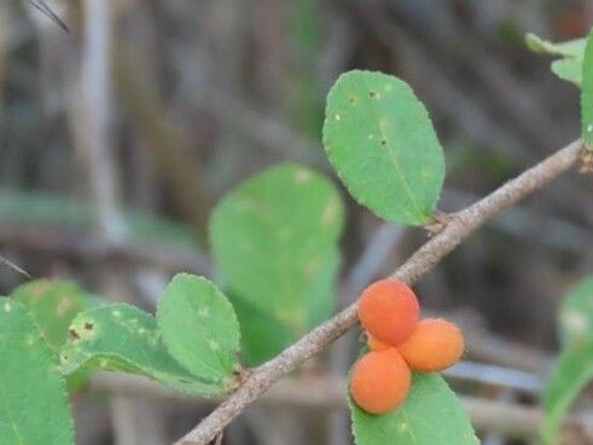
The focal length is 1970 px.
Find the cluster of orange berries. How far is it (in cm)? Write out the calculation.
Location: (399, 346)
Endpoints: (377, 412), (414, 294)
Apparent size = √((414 - 377)² + (412 - 294)²) = 124 px
True size ≈ 1.3 cm
Depth = focal length · true size / apparent size = 1970 · 1.3 / 124 = 20.7 cm
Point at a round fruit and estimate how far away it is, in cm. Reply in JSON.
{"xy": [432, 346], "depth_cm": 20.0}
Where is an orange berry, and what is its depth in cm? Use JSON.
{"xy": [389, 311], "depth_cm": 19.8}
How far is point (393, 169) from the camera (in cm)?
21.7
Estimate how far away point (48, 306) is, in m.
0.246
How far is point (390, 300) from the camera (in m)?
0.198
